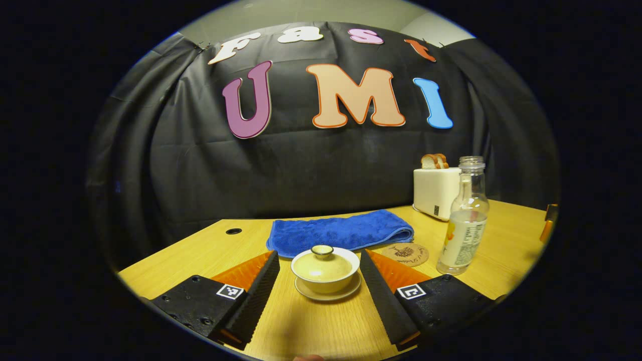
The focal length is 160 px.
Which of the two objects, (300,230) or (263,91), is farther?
(263,91)

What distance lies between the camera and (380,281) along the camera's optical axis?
0.084 m

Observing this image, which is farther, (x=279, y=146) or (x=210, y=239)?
(x=279, y=146)

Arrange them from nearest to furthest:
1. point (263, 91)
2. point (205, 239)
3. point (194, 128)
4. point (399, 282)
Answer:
point (399, 282) < point (205, 239) < point (263, 91) < point (194, 128)

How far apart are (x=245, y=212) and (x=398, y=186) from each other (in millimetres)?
577

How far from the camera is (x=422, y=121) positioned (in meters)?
0.506

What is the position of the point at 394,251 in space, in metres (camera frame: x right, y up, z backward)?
(0.137, -0.142, -0.250)

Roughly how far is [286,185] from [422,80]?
813 mm

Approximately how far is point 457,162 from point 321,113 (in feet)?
2.065

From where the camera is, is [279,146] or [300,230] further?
[279,146]

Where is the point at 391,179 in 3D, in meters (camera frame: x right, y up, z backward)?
(0.256, 0.021, -0.535)

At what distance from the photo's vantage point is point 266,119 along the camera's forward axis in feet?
1.462

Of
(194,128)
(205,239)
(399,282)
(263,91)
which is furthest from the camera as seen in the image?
(194,128)

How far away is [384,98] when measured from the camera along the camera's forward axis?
49.2 centimetres

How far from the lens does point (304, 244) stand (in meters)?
0.292

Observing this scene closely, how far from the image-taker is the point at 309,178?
0.526 meters

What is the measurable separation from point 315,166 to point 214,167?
37.9cm

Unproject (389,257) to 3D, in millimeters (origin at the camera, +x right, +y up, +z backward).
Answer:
(122, -146, -236)

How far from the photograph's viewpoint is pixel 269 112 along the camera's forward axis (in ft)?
1.400

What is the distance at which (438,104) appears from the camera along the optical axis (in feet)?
1.606

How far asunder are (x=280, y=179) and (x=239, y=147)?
0.201 metres

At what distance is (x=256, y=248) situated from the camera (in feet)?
1.032

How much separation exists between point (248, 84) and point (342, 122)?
40.8cm
